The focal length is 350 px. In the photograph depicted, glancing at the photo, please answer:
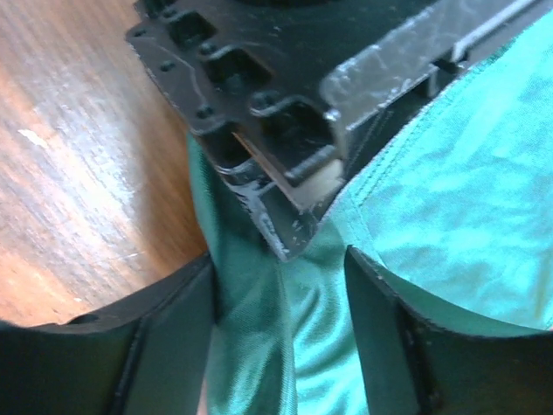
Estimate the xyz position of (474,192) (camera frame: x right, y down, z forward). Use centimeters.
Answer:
(10.3, -0.8, 17.6)

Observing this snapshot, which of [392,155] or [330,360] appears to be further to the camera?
[330,360]

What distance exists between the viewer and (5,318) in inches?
5.52

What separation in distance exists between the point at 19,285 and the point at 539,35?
0.817ft

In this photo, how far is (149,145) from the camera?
13.2 cm

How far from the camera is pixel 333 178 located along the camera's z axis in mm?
57

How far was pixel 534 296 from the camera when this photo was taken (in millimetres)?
212

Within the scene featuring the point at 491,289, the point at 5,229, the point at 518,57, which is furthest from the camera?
the point at 491,289

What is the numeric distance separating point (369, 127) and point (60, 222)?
0.391 feet

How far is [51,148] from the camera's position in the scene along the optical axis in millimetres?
125

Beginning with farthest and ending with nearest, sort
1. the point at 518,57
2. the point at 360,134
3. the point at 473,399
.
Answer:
the point at 518,57
the point at 360,134
the point at 473,399

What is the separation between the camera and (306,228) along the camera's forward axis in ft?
0.438

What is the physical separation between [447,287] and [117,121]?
0.606ft

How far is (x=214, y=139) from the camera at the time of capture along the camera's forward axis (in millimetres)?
63

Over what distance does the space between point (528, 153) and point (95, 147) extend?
20.5 cm

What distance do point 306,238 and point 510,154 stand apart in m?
0.121

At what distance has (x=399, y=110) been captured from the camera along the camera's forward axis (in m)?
0.103

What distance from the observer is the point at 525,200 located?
0.185m

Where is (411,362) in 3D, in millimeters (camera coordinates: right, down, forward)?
(28, 33, 71)

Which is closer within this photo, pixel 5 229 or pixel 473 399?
pixel 473 399

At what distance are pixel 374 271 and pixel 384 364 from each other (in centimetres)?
3.2

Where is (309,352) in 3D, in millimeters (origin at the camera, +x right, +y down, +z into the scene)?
(17, 75, 175)

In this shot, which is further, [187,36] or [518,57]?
[518,57]
